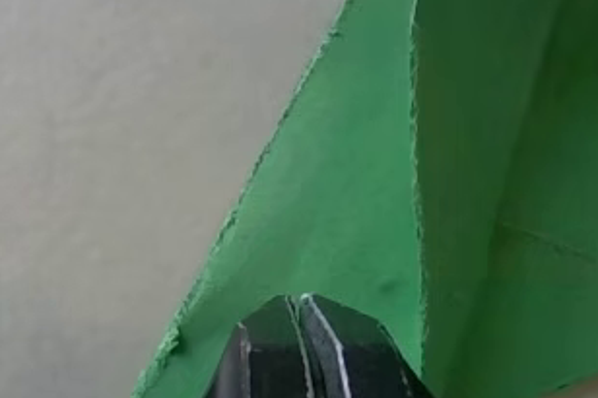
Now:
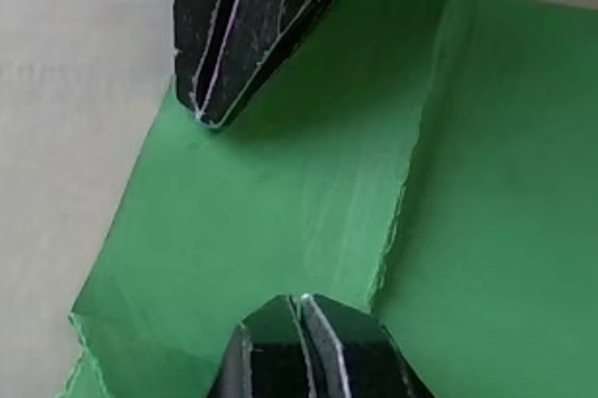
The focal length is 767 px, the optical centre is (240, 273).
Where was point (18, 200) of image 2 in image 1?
[276, 41]
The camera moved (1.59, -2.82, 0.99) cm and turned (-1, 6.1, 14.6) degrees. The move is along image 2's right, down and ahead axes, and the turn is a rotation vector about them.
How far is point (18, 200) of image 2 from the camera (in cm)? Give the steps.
In image 1: (276, 41)
Lens distortion: small
Corrected for the turn = (276, 41) rotated by (1, -6.1, -14.6) degrees = (133, 34)
Parallax in y = 34 - 200 = -166 px
Pixels from centre = 34 - 273 = -239 px
Depth = (focal length * move down - pixels from centre * move ahead) / parallax = (767 * (-2.82) - (-239) * 0.99) / (-166) = (-2162.94 - (-236.61)) / (-166) = -1926.33 / (-166) = 11.6 cm
